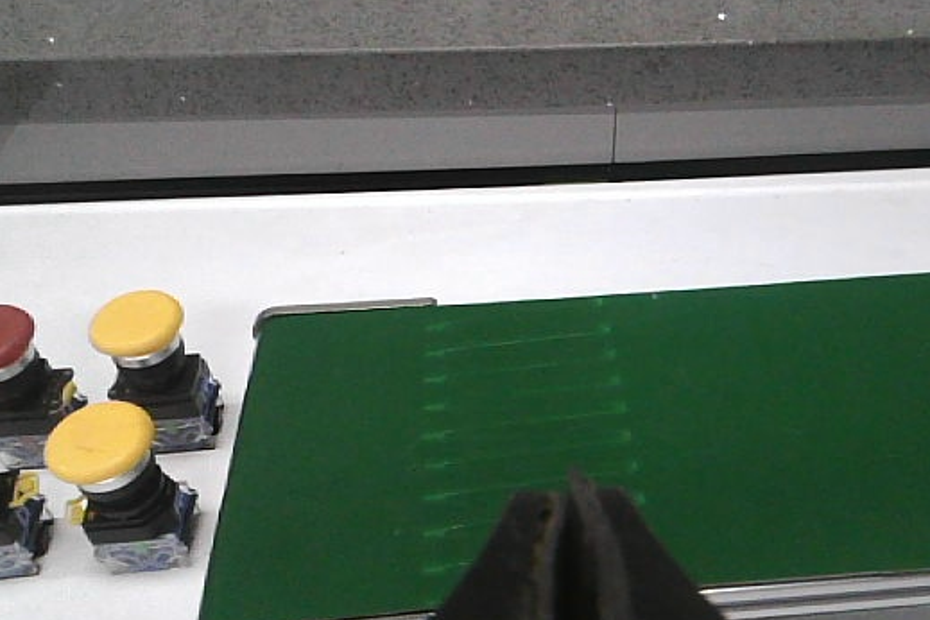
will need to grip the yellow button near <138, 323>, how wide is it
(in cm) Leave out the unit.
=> 3.7
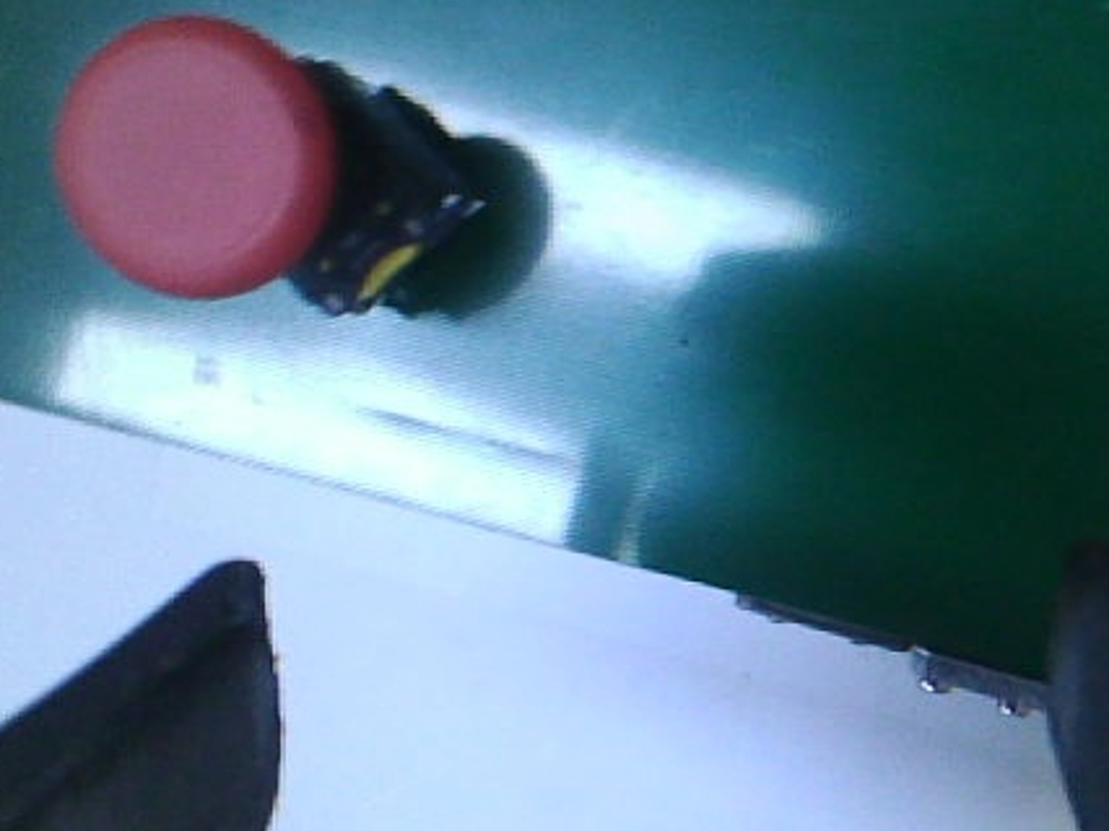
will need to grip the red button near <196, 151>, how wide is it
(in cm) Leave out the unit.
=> 3.9
